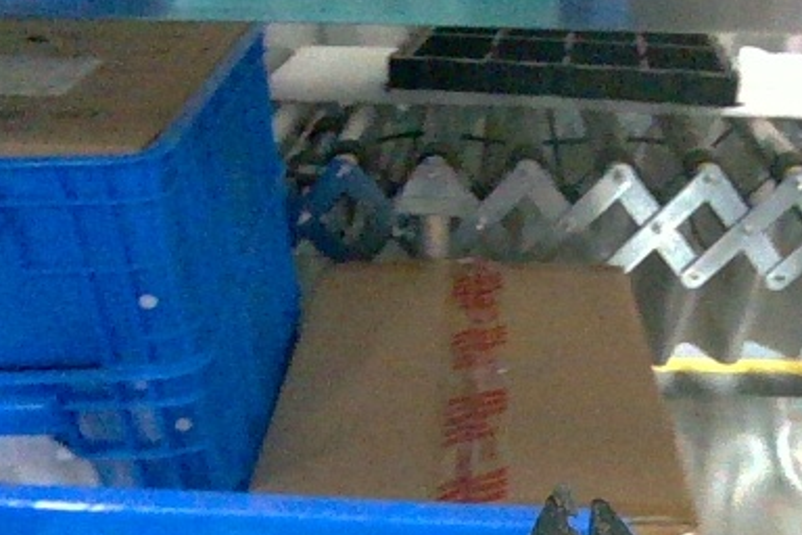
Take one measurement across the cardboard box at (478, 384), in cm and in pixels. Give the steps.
True size ≈ 37.1 cm
Endpoints: (292, 365), (660, 403)
Apparent size = √((660 - 292)² + (403 - 365)²) = 370 px
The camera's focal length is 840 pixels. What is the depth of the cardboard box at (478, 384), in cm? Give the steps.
Distance from the camera = focal length · true size / apparent size = 840 · 37.1 / 370 = 84.2 cm
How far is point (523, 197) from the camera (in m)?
1.043
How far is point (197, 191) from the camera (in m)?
0.607
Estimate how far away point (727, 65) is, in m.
1.107
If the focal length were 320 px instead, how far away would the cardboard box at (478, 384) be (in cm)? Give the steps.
Distance from the camera = focal length · true size / apparent size = 320 · 37.1 / 370 = 32.1 cm
